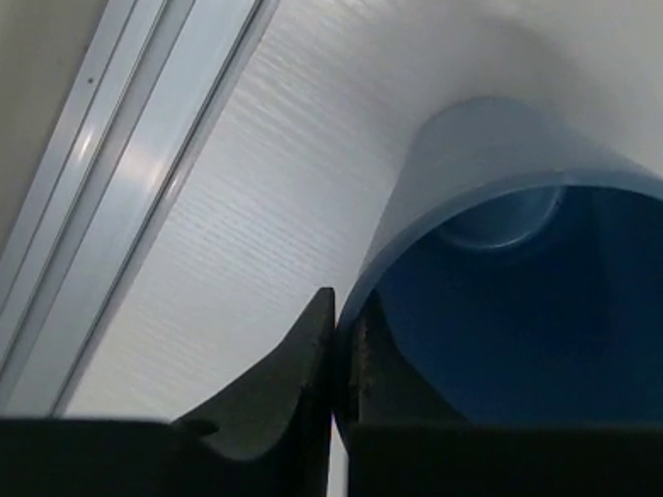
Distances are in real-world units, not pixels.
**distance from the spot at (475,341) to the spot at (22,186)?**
19.2 centimetres

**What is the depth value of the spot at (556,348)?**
19.2 centimetres

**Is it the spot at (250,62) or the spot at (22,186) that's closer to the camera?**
The spot at (250,62)

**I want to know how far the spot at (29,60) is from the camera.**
24.7 centimetres

